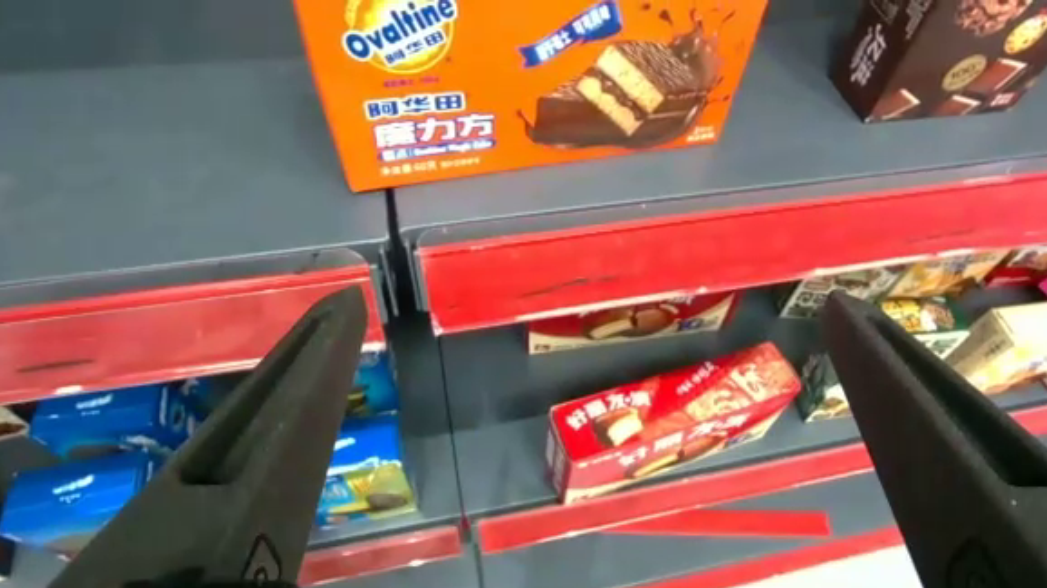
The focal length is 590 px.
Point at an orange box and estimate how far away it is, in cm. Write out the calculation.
Pixel: (520, 82)
Opposite edges: (319, 95), (732, 95)
Apparent size = 732 − 319 = 413 px
True size ≈ 17.3 cm
Distance from the camera = focal length × true size ÷ apparent size = 590 × 17.3 ÷ 413 = 24.7 cm
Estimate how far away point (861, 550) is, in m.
0.96
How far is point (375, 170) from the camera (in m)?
0.25
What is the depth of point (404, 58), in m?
0.21
